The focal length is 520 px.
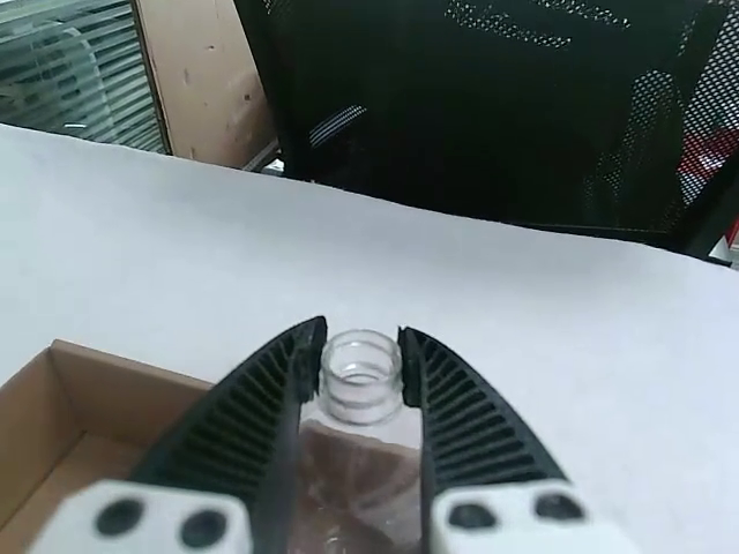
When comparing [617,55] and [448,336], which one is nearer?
[448,336]

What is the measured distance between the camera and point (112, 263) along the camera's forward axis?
31.3 cm

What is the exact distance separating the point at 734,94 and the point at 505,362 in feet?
1.033

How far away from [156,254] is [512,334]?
0.697 feet

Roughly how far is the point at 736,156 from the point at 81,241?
0.486 m

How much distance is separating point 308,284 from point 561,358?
13.7 centimetres

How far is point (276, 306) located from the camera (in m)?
0.282

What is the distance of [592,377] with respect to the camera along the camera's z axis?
241mm

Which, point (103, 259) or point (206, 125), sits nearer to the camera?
point (103, 259)

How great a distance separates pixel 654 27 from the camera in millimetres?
372

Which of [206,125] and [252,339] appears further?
[206,125]

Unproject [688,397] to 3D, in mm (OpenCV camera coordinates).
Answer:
(144, 56, 233)

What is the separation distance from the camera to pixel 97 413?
20.7 cm

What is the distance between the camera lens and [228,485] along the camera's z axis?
0.277 feet

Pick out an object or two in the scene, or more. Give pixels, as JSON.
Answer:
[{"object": "uncapped bottle", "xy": [360, 375]}]

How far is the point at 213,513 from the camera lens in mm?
75

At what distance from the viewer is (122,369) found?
0.614 feet

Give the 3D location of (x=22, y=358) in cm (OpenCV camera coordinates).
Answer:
(-16.7, 4.3, 25.8)
